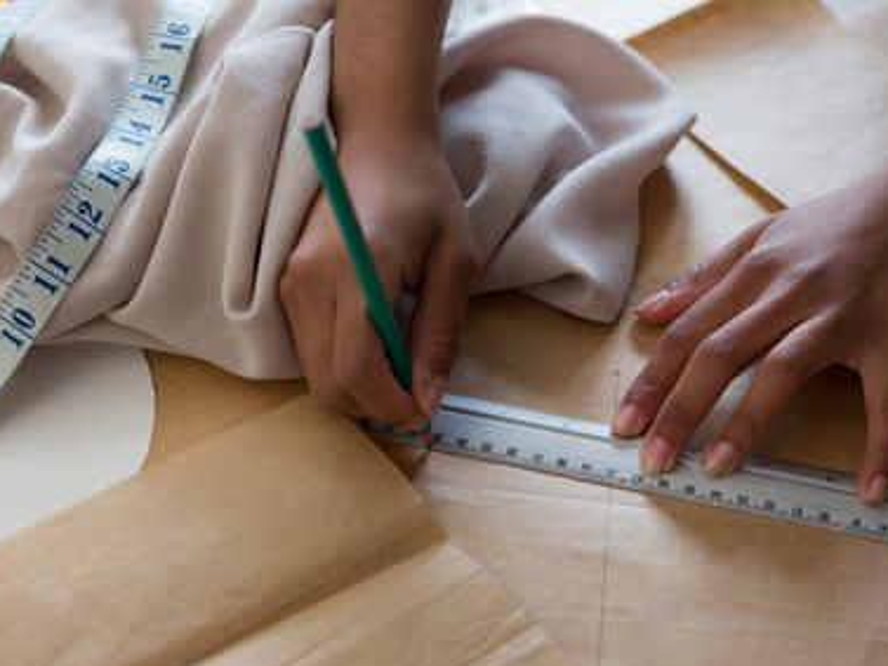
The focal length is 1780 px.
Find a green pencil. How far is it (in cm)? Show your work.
Pixel: (359, 252)
Endpoints: (314, 125), (408, 391)
Span in the image = √((408 − 314)² + (391 − 125)²) = 282 px
Actual span ≈ 11.5 cm
Distance from the camera = focal length × actual span ÷ span in the image = 1780 × 11.5 ÷ 282 = 72.6 cm
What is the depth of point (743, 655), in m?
0.750
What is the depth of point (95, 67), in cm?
87.7
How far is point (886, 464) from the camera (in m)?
0.796
